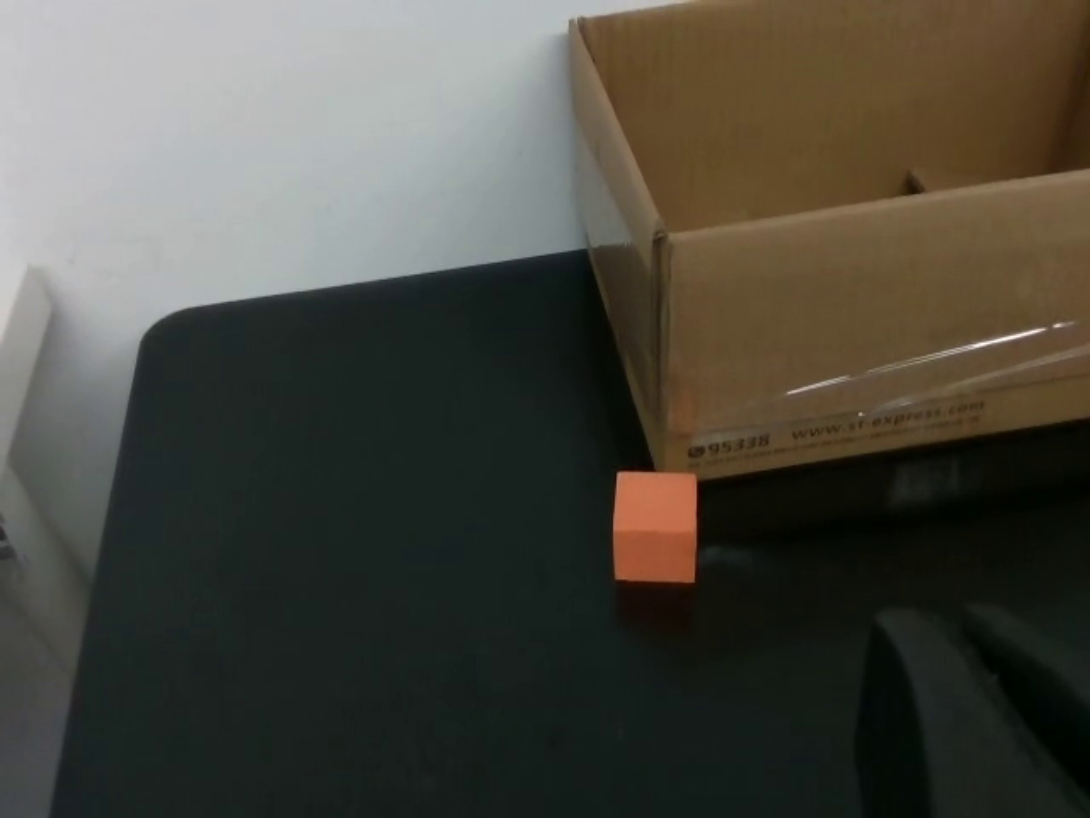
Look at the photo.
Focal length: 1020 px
> real length of the orange cube @ (656, 503)?
roughly 2.0 inches
> The orange cube @ (656, 503): how wide?
roughly 1.4 inches
> What's the distance to the orange cube @ (656, 503) from the camera position?
roughly 18.2 inches
